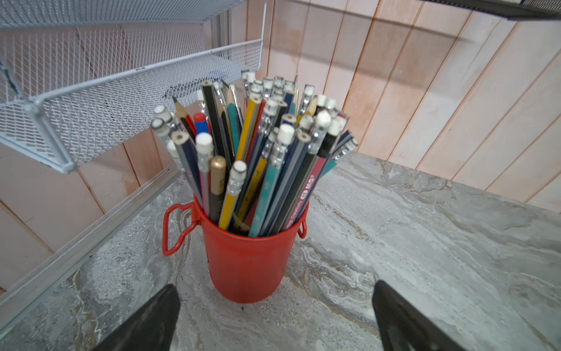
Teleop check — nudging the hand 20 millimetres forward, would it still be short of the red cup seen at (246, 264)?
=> yes
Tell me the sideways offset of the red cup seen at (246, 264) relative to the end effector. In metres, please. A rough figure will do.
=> Looks like 0.02 metres to the left.
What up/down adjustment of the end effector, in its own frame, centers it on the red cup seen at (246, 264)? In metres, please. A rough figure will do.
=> Move the gripper 0.04 metres down.
